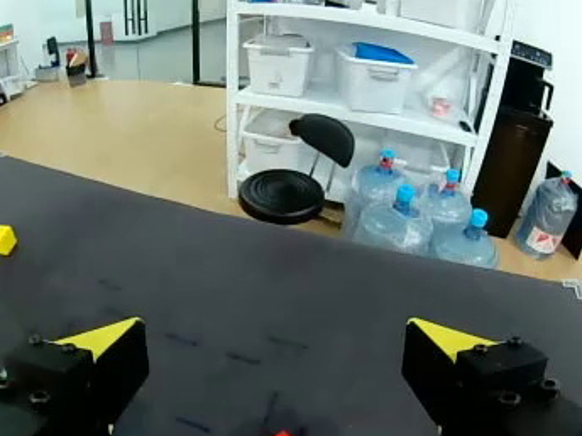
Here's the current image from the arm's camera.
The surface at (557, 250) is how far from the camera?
1.60 m
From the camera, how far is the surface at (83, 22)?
3.21 m
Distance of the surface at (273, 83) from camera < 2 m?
yes
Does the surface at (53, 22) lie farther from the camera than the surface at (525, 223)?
yes
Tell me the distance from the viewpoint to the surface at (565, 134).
1.49 m
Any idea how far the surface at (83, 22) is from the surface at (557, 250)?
4.91 m
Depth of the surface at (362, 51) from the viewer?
1.40 m
